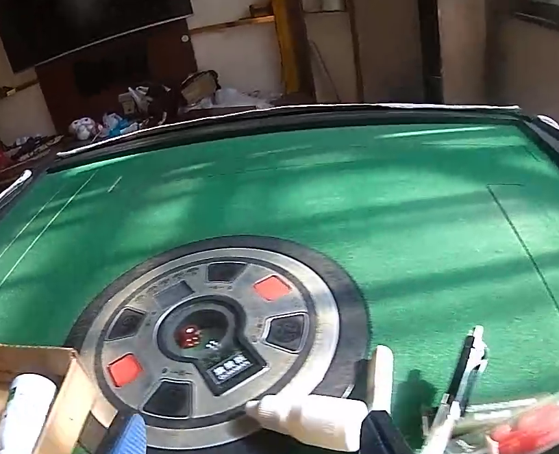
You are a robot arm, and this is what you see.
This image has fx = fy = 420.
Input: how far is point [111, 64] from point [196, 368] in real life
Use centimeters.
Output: It's about 252.2 centimeters.
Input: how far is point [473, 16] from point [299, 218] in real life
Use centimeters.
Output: It's about 186.2 centimeters.
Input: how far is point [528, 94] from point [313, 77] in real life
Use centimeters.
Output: It's about 114.4 centimeters.
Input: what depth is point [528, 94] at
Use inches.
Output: I'd say 62.0 inches.
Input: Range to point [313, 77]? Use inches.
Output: Roughly 88.6 inches from the viewpoint.
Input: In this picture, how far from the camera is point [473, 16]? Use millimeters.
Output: About 1672 millimeters.
